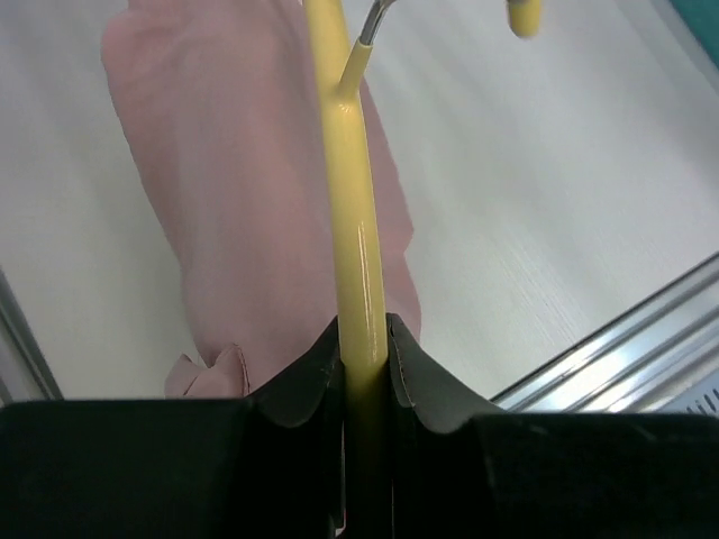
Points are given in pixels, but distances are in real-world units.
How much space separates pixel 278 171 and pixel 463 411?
0.512 feet

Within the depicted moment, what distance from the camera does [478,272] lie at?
44.5 centimetres

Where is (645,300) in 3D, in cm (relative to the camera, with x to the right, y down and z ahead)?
(28.7, 3.1, 44.5)

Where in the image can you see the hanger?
(354, 225)

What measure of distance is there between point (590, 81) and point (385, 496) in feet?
1.729

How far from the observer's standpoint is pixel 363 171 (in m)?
0.105

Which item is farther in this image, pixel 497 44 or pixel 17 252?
pixel 497 44

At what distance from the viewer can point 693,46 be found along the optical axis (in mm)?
489

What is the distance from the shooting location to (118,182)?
45.1cm

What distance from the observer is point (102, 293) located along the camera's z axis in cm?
43.2

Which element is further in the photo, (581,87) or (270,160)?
(581,87)

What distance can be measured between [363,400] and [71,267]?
0.447 metres

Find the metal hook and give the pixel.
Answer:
[376, 17]

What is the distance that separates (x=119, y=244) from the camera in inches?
17.33

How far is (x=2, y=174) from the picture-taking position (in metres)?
0.449

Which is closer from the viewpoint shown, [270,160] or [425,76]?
[270,160]

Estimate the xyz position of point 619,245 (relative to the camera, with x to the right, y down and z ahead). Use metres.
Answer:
(0.265, -0.026, 0.453)

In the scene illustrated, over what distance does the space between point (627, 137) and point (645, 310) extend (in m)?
0.188

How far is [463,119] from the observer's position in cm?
47.2
